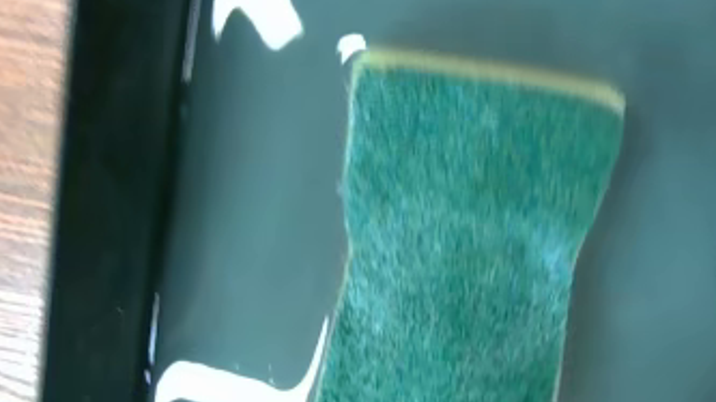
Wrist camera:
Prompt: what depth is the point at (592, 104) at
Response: about 0.130 meters

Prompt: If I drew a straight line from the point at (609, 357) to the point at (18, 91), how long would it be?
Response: about 0.164 meters

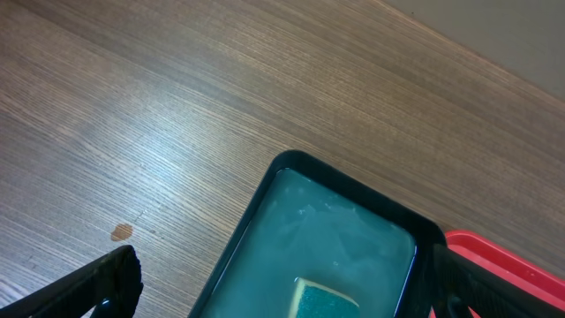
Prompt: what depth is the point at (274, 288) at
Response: about 0.273 meters

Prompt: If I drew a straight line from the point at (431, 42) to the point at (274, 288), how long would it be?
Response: about 0.377 meters

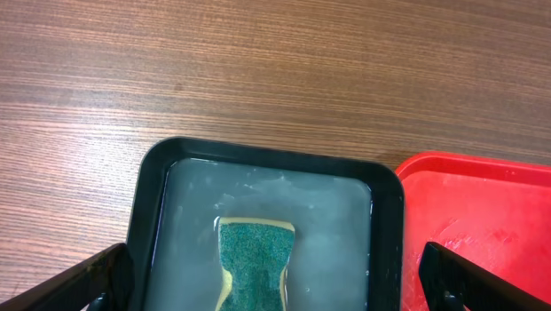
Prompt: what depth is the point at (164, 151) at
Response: about 0.210 meters

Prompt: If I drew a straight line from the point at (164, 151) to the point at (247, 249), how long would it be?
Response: about 0.093 meters

